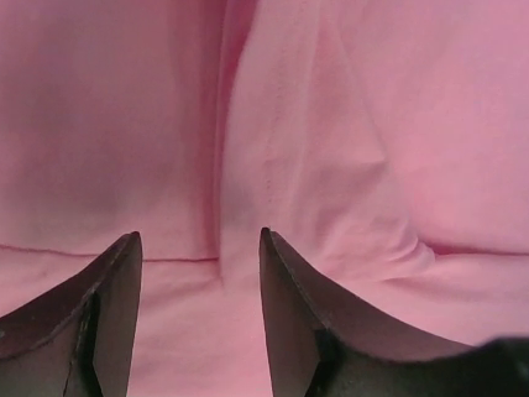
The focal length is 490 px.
Which way, and how far, should the hand shift sideways to be centered on the pink cloth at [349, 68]? Give it in inches. A rough figure will do.
Right 2 inches.

